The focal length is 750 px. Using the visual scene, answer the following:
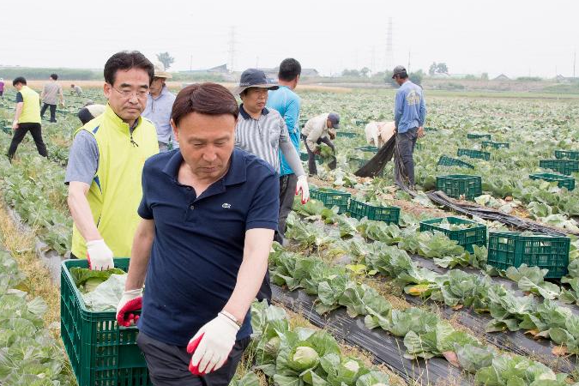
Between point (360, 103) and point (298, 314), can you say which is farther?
point (360, 103)

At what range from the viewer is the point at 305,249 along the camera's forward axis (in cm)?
805

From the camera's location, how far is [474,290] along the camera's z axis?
6.10m

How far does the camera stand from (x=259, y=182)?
8.49 ft

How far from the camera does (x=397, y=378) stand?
4.78m

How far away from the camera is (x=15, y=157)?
14.8 meters

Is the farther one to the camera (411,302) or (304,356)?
(411,302)

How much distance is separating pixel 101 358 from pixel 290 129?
404 centimetres

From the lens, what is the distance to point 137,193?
153 inches

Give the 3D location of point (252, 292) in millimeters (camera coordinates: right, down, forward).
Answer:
(-124, 331, 2494)

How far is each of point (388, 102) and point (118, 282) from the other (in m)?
40.4

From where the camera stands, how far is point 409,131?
11497 mm

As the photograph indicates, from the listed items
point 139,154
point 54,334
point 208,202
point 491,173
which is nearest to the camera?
point 208,202

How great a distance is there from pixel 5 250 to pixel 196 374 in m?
4.99

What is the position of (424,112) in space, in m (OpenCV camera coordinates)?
(1.97, -1.17, 11.37)

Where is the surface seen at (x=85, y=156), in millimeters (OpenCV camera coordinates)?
(-1010, -180, 3687)

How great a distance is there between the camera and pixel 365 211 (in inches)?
368

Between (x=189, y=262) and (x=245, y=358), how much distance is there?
7.97 feet

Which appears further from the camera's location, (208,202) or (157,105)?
(157,105)

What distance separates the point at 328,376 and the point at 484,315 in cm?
215

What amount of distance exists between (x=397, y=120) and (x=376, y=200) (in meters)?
1.59

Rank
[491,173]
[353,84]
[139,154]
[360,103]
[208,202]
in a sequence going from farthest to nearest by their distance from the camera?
[353,84] → [360,103] → [491,173] → [139,154] → [208,202]

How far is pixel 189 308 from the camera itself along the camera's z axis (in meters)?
2.63
